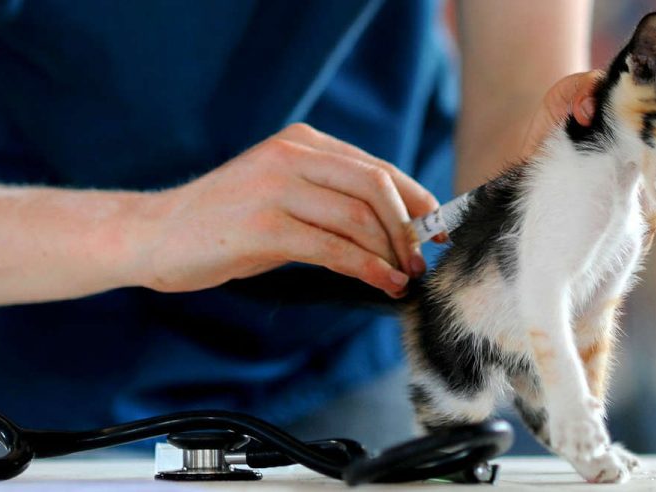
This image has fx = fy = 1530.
depth of the stethoscope chest piece: 26 in
sensor-to-point at <258, 397> distance: 39 in
depth to the point at <19, 32>: 36 in
estimated depth of the point at <147, 272>: 32 in
the point at <475, 269> distance from lens: 26 in
